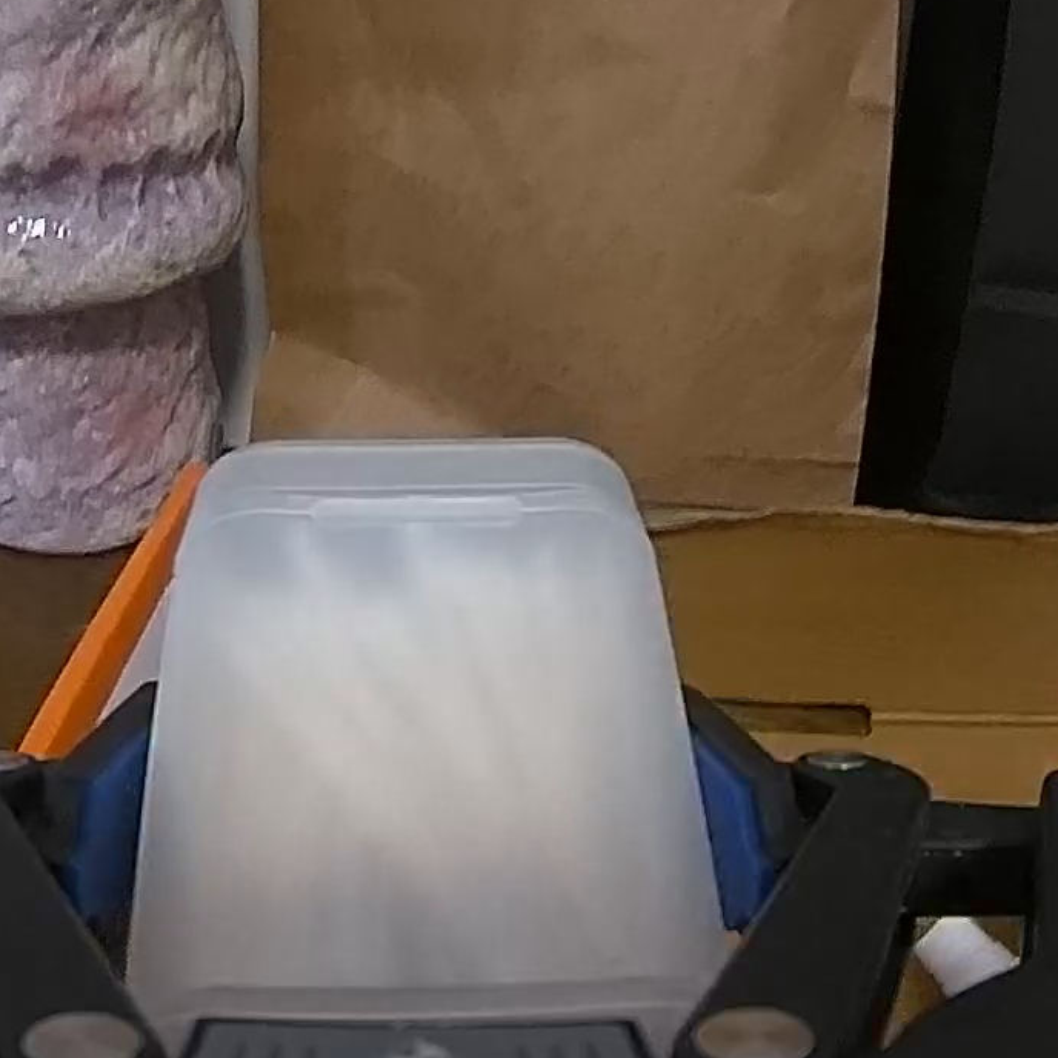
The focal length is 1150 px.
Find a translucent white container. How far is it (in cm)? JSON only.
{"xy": [425, 797], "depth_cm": 11.2}
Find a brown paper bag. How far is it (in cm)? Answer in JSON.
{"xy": [578, 13], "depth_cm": 32.3}
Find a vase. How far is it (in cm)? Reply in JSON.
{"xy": [48, 82], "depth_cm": 30.0}
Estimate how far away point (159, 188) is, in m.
0.335
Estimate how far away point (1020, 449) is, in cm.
30.0
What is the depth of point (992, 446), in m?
0.301
